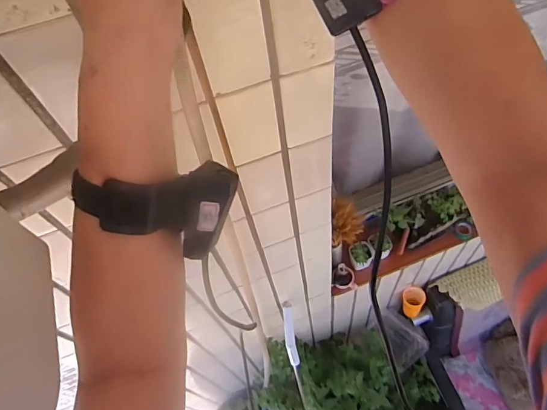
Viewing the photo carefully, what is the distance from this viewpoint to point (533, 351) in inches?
8.96

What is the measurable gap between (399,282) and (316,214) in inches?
32.67

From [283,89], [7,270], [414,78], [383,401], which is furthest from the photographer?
[383,401]

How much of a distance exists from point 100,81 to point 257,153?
15.62 inches

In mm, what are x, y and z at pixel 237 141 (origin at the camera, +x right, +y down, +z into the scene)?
(-50, -92, 611)

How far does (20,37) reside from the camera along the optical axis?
0.399m

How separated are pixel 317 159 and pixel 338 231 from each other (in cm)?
39.8

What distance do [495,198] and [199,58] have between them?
0.348 m

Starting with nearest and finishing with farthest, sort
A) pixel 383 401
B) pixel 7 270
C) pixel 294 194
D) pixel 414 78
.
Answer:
1. pixel 7 270
2. pixel 414 78
3. pixel 294 194
4. pixel 383 401

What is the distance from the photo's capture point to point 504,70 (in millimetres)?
234

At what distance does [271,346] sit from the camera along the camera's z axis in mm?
1400

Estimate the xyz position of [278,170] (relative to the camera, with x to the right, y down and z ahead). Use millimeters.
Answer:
(10, -58, 705)

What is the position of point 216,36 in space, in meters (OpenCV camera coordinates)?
(-0.060, -0.182, 0.460)

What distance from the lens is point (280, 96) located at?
56.0 centimetres

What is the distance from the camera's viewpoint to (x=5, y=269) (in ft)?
0.763

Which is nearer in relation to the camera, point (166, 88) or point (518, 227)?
point (518, 227)

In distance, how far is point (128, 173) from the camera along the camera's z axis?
0.928 ft

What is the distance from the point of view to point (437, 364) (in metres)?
1.552

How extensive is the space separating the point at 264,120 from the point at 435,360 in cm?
133.5

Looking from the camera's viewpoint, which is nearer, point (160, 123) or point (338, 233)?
point (160, 123)

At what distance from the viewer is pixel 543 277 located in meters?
0.231

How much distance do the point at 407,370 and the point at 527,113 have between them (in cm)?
155.3
